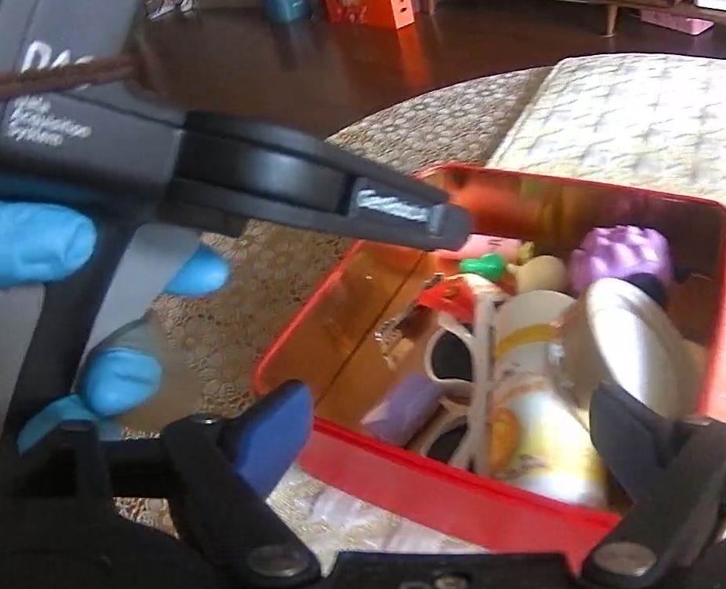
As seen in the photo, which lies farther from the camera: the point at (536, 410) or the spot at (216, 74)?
The spot at (216, 74)

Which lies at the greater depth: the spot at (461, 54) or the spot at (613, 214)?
The spot at (461, 54)

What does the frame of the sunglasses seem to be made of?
White plastic

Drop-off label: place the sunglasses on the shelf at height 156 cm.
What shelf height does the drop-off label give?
The label gives a shelf height of 156 cm.

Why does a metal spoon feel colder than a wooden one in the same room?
Metal conducts heat away from your hand faster than wood does.

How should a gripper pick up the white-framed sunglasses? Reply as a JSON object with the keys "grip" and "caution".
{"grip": "hold the frame gently with light pressure", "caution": "avoid squeezing or scratching the lenses"}

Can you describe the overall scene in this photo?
A red-rimmed container holding assorted small items sits on a table with a patterned, lacy-looking cover. A hand in a blue glove holds a grey and black device on the left, and dark gripper jaws reach in from the bottom. A dark, shiny floor is visible in the background.

